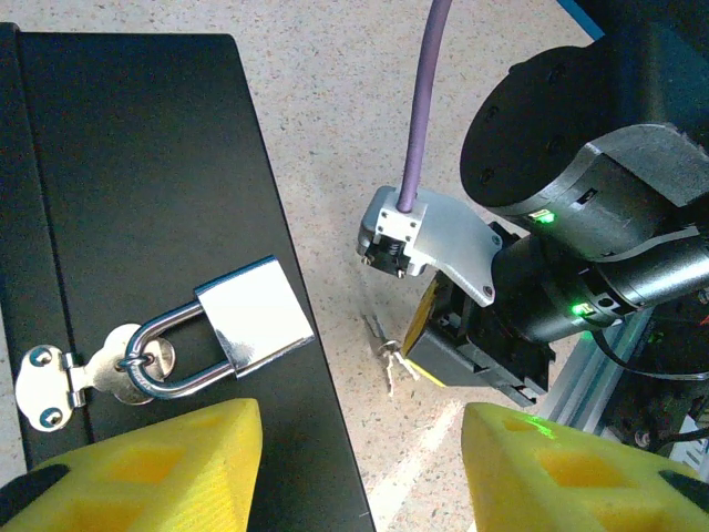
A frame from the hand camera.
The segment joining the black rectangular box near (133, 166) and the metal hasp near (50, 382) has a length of 7.0 cm.
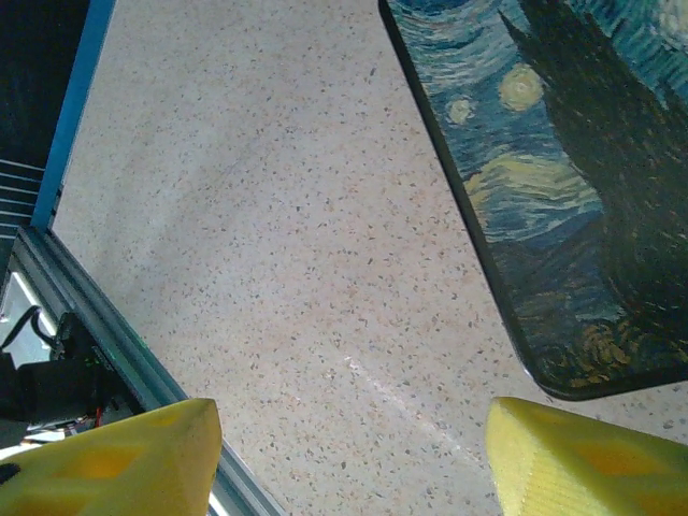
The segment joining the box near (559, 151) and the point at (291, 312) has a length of 21.4 cm.
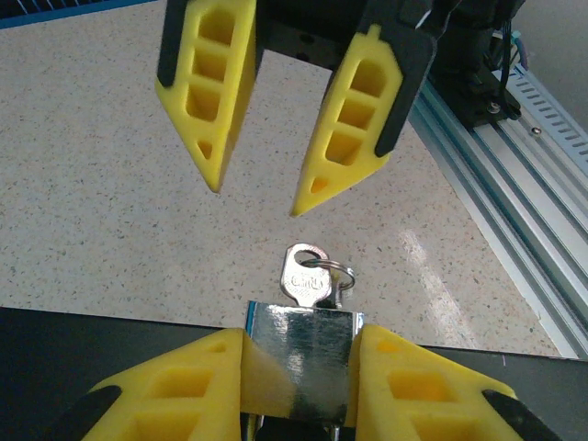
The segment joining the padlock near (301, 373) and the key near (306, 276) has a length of 2.4 cm.
